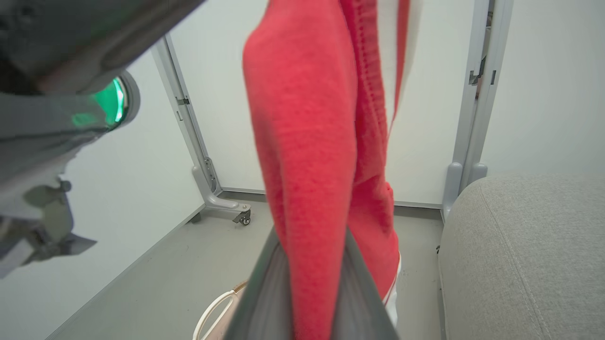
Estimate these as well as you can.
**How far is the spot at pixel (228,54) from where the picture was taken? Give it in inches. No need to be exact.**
31 in.

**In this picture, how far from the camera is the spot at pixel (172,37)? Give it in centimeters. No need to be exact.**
83 cm.

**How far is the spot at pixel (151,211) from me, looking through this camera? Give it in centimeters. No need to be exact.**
77 cm.

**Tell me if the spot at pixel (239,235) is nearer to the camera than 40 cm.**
No.

